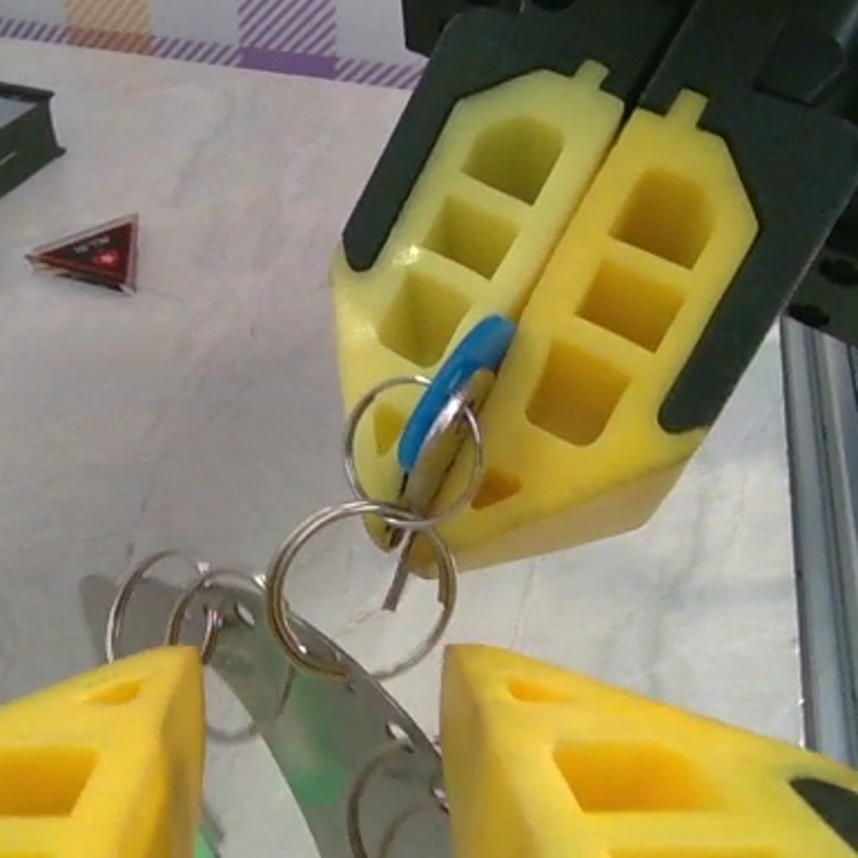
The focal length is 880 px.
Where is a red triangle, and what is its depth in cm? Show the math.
Position in the image: (90, 250)
Endpoints: (27, 254), (137, 254)
Size in pixels = 137 − 27 = 110 px
Actual size ≈ 6.0 cm
Depth = focal length × actual size / size in pixels = 880 × 6.0 / 110 = 48.0 cm
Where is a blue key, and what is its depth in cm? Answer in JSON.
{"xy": [455, 382], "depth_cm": 10.6}
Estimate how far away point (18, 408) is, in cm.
39.0
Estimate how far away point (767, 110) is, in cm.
10.1
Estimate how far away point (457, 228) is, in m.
0.12
